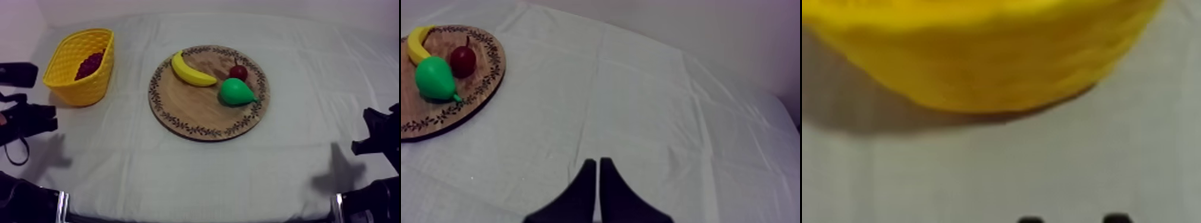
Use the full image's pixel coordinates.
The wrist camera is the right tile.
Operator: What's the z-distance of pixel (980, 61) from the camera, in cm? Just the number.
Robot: 22.9
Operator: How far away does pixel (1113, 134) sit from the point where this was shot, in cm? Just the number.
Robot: 29.7
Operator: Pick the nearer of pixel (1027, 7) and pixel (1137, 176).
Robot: pixel (1027, 7)
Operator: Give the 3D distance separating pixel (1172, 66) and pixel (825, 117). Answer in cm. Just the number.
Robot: 19.9
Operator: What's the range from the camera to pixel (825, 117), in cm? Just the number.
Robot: 31.6
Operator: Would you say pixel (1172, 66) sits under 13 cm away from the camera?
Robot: no
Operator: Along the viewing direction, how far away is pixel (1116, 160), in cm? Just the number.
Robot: 29.0
